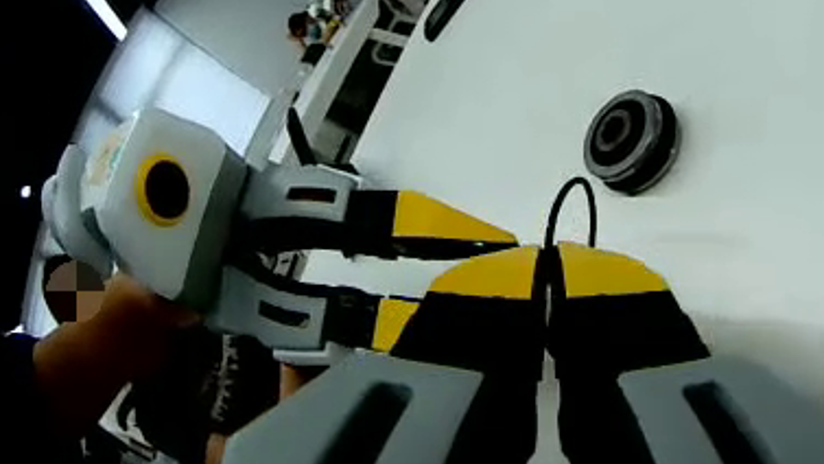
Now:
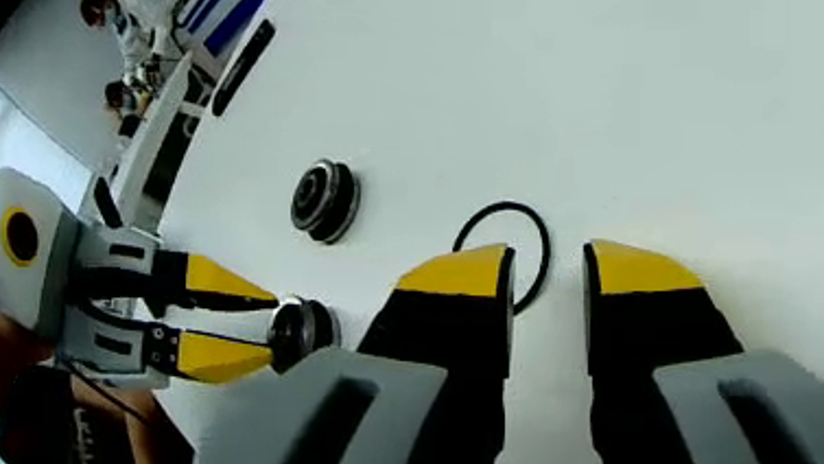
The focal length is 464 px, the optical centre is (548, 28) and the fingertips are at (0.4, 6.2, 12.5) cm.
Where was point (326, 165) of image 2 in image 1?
[642, 98]
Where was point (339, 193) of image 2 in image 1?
[662, 135]
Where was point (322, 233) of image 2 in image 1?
[631, 182]
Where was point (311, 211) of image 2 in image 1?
[622, 156]
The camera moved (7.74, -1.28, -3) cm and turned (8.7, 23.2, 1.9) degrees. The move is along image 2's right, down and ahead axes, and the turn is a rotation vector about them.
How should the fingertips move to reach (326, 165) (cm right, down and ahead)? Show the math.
Match in image 1: (642, 98)
Lens distortion: too large to triangulate
Estimated depth ≈ 21.1 cm
Right of the camera ≈ -11.4 cm
Down from the camera ≈ 7.0 cm
Offset = (right, down, depth) − fingertips = (-11.4, 7.0, 21.1) − (0.4, 6.2, 12.5) = (-11.8, 0.8, 8.6) cm
Between the fingers? no
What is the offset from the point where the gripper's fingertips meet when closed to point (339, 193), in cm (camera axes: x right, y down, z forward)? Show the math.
Match in image 1: (662, 135)
Lens distortion: too large to triangulate
Estimated depth ≈ 20.0 cm
Right of the camera ≈ -10.2 cm
Down from the camera ≈ 8.1 cm
Offset = (right, down, depth) − fingertips = (-10.2, 8.1, 20.0) − (0.4, 6.2, 12.5) = (-10.6, 1.9, 7.5) cm
Between the fingers? no
